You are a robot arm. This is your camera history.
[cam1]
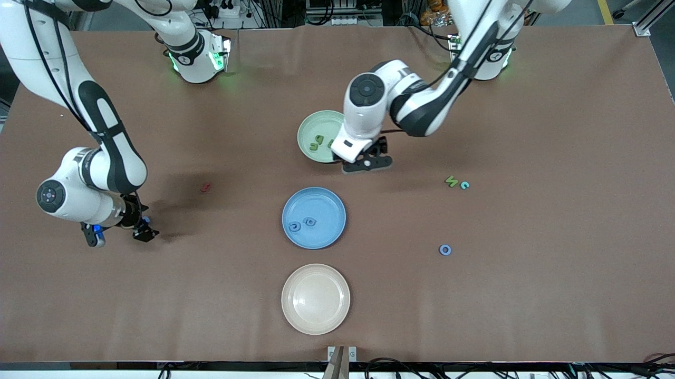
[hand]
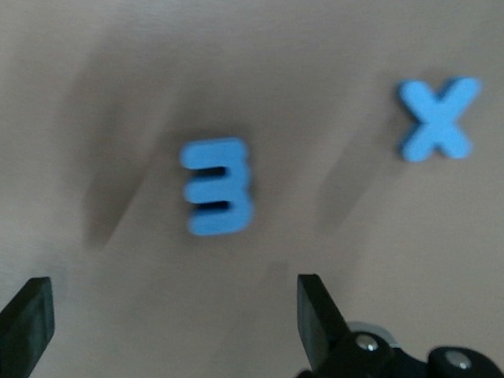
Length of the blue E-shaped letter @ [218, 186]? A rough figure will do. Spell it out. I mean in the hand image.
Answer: Four centimetres.
